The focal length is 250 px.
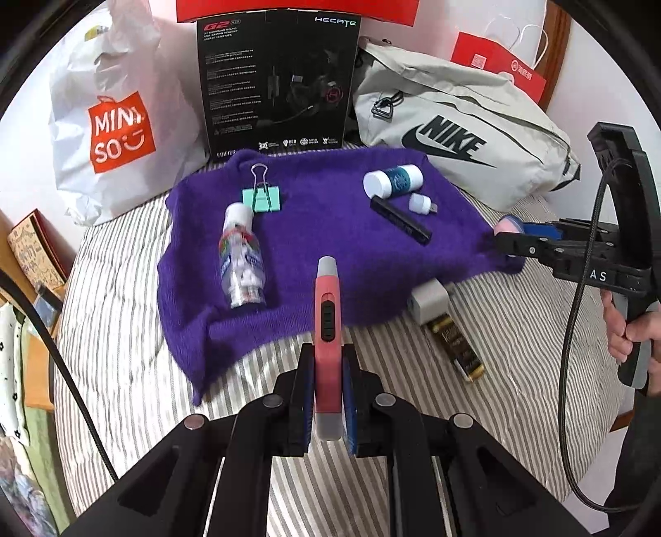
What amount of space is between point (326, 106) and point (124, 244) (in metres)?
0.334

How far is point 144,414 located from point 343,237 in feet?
0.840

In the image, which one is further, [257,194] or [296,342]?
[257,194]

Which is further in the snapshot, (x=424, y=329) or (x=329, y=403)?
(x=424, y=329)

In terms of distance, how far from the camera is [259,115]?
11.34 inches

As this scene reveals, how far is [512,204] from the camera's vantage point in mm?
318

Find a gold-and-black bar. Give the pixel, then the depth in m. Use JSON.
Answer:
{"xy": [456, 344], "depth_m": 0.199}

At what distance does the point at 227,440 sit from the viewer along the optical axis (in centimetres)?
6.2

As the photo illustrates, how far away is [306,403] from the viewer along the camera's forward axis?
3.03 inches

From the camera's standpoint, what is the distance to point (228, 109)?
26.4 cm

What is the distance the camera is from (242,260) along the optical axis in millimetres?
192

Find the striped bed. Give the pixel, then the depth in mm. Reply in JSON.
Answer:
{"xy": [123, 331], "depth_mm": 187}

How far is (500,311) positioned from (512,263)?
0.068m

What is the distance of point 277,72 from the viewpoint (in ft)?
0.782

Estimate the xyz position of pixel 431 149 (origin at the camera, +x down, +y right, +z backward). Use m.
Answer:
(-0.203, 0.155, -0.313)

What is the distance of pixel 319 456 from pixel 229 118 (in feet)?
1.305

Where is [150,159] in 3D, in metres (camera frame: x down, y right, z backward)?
(-0.152, -0.210, -0.220)

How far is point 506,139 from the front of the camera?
0.815ft

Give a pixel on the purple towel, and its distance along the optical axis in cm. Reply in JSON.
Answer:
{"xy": [330, 215], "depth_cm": 27.6}

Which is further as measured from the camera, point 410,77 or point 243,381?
point 410,77
